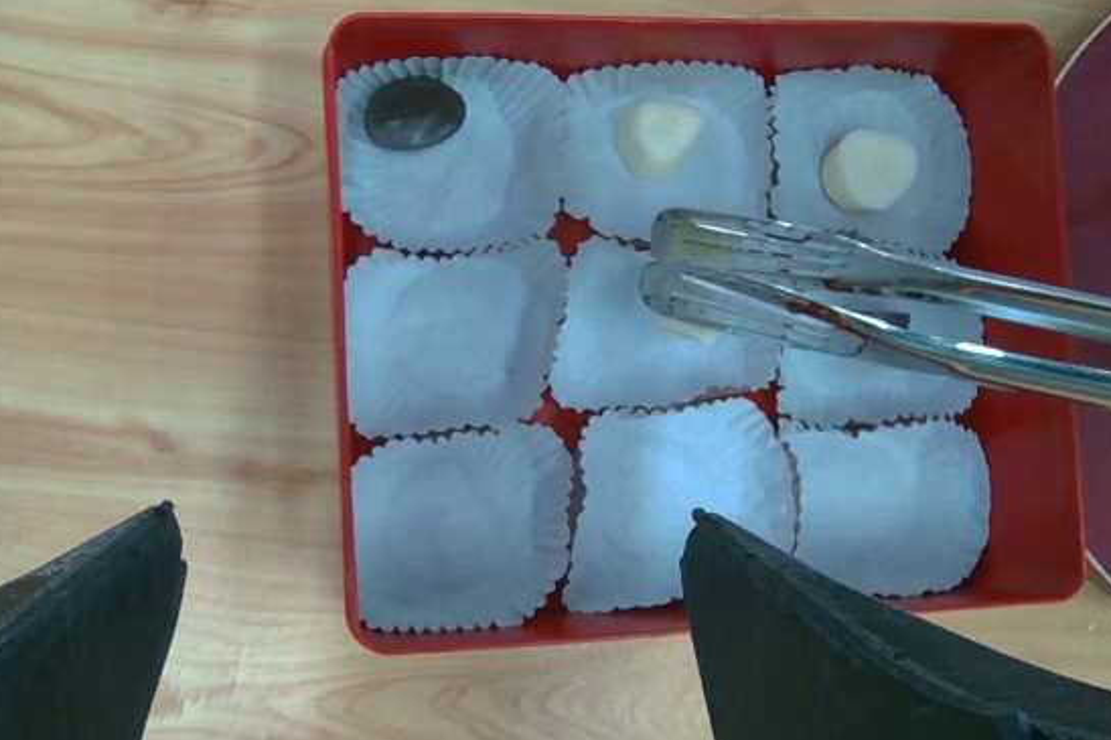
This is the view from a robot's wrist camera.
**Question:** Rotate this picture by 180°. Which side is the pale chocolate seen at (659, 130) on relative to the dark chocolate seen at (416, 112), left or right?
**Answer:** Left

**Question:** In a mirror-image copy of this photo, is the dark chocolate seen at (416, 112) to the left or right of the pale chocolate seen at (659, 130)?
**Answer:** Right

